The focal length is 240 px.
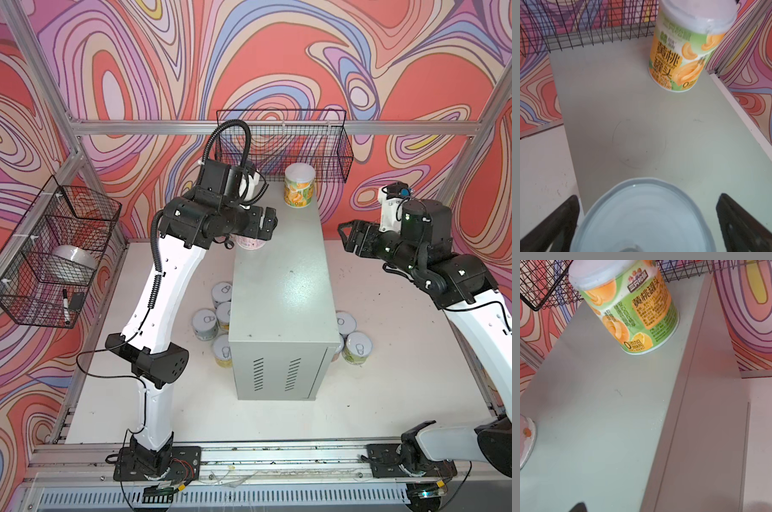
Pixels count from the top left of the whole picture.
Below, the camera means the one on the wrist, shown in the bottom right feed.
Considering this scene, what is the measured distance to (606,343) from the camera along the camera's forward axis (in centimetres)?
29.9

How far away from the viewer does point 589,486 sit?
196 millimetres

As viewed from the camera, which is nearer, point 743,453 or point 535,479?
point 535,479

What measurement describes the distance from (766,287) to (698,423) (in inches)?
13.25

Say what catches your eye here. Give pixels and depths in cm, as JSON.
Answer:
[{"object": "orange-and-green can", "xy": [628, 297], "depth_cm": 21.0}]

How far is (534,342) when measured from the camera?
2.766ft

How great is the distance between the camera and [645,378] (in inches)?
9.15

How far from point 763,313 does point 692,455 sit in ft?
1.25

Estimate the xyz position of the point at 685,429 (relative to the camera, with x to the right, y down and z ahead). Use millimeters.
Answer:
(38, 38, 225)

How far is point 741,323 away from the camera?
1.697 feet

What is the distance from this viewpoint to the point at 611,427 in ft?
0.72

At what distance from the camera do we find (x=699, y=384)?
0.26 metres

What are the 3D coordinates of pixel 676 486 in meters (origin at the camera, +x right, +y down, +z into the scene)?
(0.028, 0.081, 0.207)

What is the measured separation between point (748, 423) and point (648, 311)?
15.48 inches

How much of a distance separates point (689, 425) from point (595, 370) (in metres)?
0.12

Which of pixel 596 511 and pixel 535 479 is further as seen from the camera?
pixel 535 479

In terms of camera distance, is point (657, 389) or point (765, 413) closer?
point (657, 389)

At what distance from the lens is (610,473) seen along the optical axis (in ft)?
0.63
